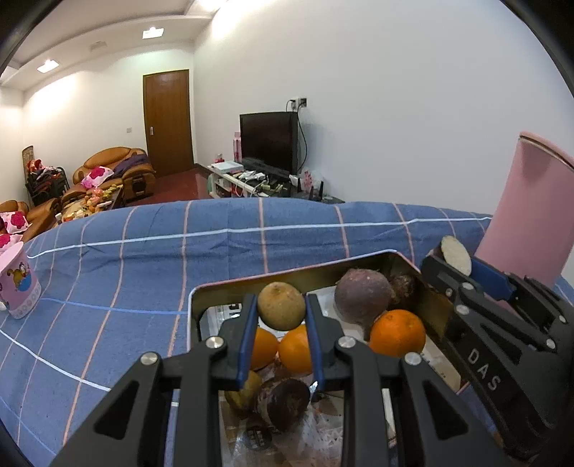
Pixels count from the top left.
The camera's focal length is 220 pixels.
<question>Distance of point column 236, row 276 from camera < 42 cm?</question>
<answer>yes</answer>
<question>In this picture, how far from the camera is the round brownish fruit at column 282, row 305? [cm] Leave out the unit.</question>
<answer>10.5</answer>
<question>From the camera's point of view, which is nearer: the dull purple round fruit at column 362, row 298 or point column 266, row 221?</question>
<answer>dull purple round fruit at column 362, row 298</answer>
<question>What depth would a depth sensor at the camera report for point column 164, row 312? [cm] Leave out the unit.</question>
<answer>18.9</answer>
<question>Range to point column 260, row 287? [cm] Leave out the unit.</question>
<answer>18.1</answer>
